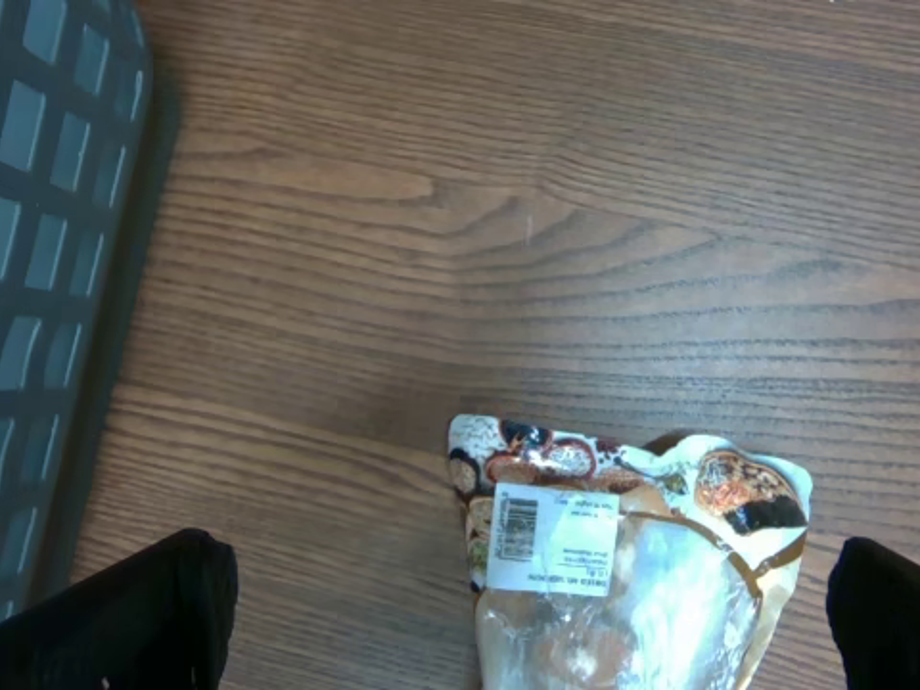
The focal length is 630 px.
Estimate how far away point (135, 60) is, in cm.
24.0
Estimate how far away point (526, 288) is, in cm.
28.3
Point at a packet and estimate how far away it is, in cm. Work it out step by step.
Location: (633, 545)
Edge pixels: (468, 552), (800, 552)
Size in the image = 800 − 468 = 332 px
Real size ≈ 13.1 cm
Depth = focal length × real size / size in the image = 630 × 13.1 / 332 = 24.9 cm
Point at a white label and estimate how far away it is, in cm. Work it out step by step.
Location: (552, 526)
Edge pixels: (490, 535), (614, 547)
Size in the image = √((614 − 490)² + (547 − 535)²) = 125 px
Real size ≈ 4.9 cm
Depth = focal length × real size / size in the image = 630 × 4.9 / 125 = 24.7 cm
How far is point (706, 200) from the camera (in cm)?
28.2
